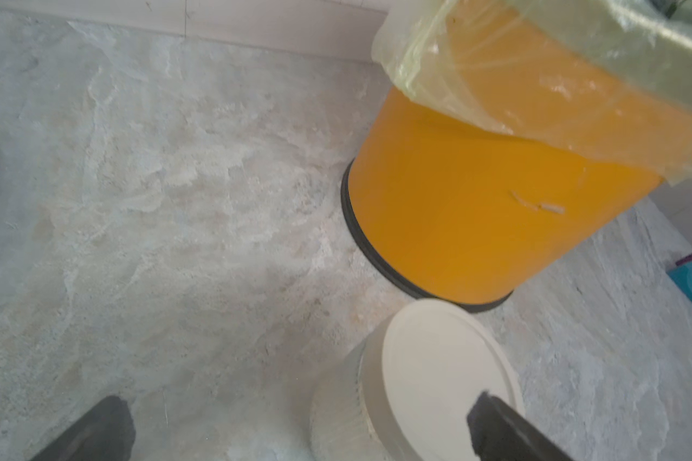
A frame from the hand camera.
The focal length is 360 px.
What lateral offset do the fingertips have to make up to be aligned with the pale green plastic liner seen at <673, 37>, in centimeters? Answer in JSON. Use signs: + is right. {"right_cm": 19.6}
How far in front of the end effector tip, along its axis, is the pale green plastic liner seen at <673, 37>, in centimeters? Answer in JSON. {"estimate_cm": 14.6}
